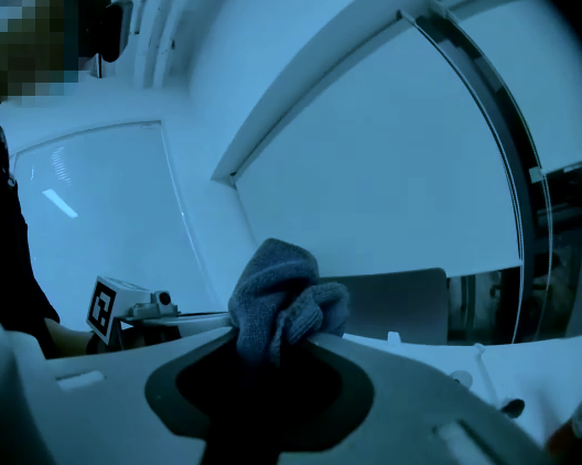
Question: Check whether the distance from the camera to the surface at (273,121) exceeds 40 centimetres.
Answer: yes

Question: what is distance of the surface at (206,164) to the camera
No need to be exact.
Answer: Judging by eye, the surface at (206,164) is 111 centimetres from the camera.

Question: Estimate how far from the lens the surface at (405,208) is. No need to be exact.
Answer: Relative to the camera, the surface at (405,208) sits at a depth of 55 centimetres.

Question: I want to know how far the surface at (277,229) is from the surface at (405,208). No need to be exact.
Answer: Measured point to point, the surface at (277,229) and the surface at (405,208) are 68 centimetres apart.

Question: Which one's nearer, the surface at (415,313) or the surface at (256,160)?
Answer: In the comparison between the surface at (415,313) and the surface at (256,160), the closer to the camera is the surface at (415,313).

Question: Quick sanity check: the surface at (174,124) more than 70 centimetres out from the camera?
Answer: yes

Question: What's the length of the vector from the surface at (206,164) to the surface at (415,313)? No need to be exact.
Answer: The actual distance between the surface at (206,164) and the surface at (415,313) is close to 141 centimetres.

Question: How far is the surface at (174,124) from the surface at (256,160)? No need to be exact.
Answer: A straight line from the surface at (174,124) to the surface at (256,160) would be 78 centimetres long.

